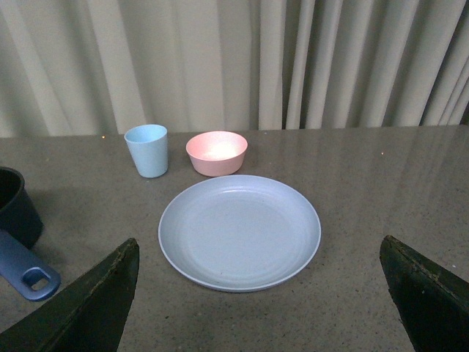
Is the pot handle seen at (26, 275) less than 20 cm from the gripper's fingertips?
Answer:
No.
